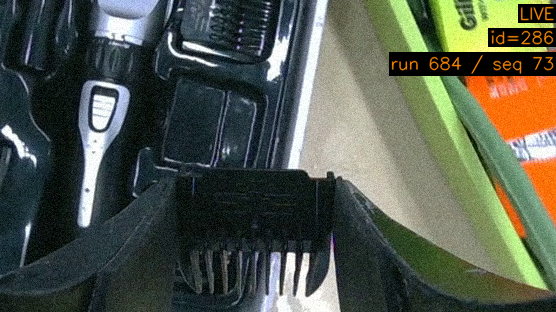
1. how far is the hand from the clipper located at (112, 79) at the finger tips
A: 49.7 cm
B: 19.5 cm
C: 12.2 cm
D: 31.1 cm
C: 12.2 cm
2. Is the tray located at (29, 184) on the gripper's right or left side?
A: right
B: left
B: left
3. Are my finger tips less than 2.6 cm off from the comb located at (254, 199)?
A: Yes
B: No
A: Yes
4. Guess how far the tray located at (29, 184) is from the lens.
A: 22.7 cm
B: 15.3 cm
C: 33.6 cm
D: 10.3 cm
A: 22.7 cm
